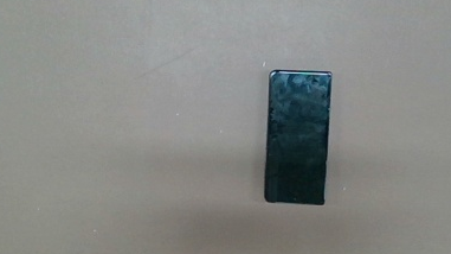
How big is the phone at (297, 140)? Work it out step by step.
True size ≈ 15.4 cm
Edges: (295, 202), (300, 72)
Apparent size = √((300 - 295)² + (202 - 72)²) = 130 px
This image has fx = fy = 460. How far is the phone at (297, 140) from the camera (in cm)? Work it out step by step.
Distance from the camera = focal length × true size / apparent size = 460 × 15.4 / 130 = 54.5 cm
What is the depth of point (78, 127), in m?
0.547
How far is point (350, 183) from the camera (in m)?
0.549
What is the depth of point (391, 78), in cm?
53.6
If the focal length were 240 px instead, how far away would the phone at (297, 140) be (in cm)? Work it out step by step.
Distance from the camera = focal length × true size / apparent size = 240 × 15.4 / 130 = 28.4 cm
